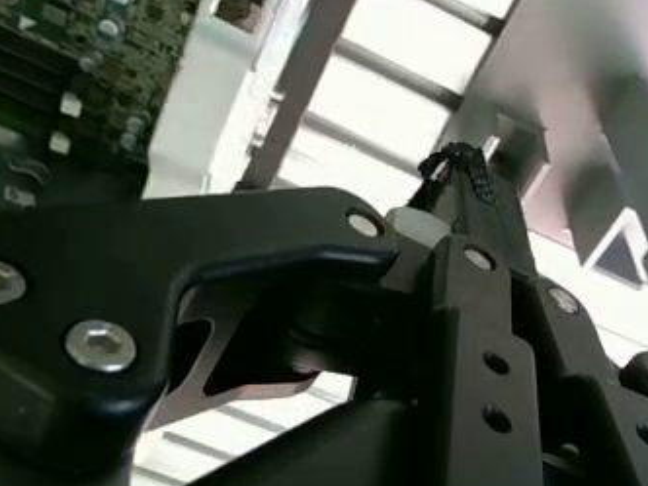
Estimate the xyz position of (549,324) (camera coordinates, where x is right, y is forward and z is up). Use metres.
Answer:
(0.035, 0.116, -0.013)

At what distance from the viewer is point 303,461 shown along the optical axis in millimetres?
78

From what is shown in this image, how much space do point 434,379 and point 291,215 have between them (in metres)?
0.034

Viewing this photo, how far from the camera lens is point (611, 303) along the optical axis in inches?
16.04

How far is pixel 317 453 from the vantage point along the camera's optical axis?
0.080 m

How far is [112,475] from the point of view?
3.16 inches

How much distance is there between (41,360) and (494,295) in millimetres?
64

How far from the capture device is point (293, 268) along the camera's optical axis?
0.345ft

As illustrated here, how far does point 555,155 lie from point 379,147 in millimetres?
85

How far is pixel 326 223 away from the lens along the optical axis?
0.113 metres

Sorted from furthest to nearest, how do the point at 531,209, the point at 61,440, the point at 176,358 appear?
the point at 531,209, the point at 176,358, the point at 61,440

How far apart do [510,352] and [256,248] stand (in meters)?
0.035

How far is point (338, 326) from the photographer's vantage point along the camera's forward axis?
113 mm

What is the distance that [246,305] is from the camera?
0.341 feet

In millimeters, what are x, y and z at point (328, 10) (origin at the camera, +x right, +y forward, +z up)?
(3, 331, 99)

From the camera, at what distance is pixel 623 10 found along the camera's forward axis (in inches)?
12.77

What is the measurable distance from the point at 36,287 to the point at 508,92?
0.990ft

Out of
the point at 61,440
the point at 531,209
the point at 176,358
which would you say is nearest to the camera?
the point at 61,440

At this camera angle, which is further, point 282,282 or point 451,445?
point 282,282

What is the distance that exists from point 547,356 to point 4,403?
0.072m

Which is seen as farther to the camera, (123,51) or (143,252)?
(123,51)

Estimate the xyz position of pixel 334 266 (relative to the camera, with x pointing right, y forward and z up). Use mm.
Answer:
(2, 109, -3)

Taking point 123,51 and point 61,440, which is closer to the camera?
point 61,440
